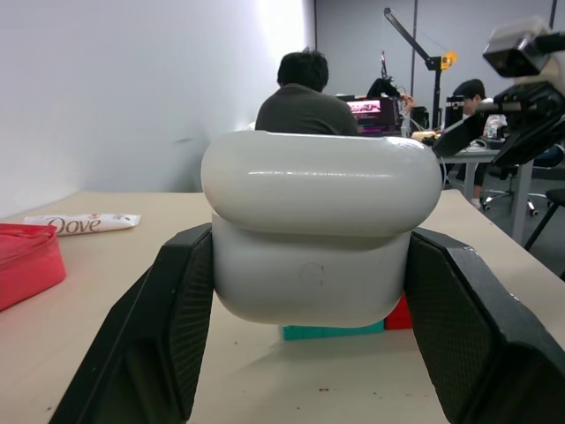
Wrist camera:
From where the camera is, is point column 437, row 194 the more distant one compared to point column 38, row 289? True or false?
false
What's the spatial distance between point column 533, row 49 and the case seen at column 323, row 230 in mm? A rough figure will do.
278
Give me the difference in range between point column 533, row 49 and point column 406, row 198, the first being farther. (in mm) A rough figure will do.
177
